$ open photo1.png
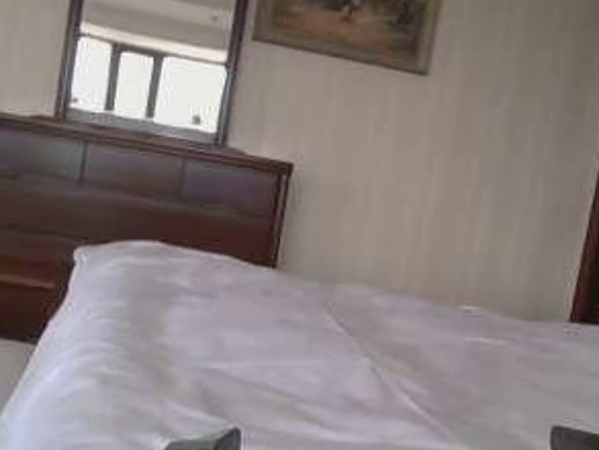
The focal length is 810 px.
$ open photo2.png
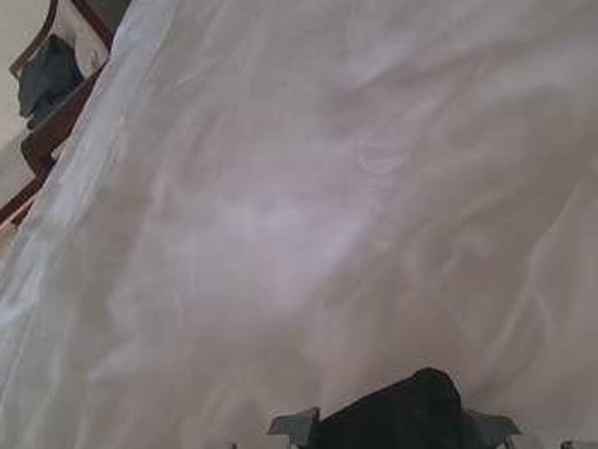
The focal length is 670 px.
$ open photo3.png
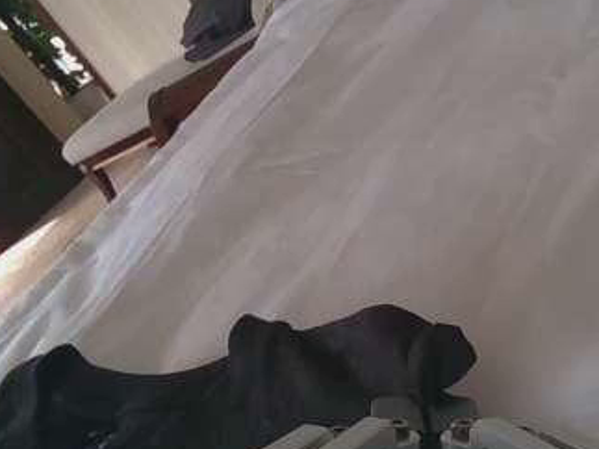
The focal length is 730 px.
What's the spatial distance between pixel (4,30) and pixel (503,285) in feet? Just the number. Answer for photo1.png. 8.1
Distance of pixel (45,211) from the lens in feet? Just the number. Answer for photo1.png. 9.8
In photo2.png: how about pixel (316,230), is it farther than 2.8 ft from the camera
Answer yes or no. no
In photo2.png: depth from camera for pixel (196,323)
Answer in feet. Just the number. 1.3
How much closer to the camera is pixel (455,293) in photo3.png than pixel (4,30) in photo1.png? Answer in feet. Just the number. 10.2
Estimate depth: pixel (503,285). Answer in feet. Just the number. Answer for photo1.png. 12.6
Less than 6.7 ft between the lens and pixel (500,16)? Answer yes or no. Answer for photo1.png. no
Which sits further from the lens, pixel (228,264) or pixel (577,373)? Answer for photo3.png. pixel (228,264)
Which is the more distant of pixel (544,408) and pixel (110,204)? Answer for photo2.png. pixel (110,204)
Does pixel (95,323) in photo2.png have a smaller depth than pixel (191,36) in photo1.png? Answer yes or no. yes
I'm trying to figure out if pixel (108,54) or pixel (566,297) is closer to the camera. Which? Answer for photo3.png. pixel (566,297)
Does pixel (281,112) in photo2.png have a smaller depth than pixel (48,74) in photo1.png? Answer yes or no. yes
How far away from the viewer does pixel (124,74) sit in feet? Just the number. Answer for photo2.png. 3.4
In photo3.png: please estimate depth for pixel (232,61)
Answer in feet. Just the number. 5.1
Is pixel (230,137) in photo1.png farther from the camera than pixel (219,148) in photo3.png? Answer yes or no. yes
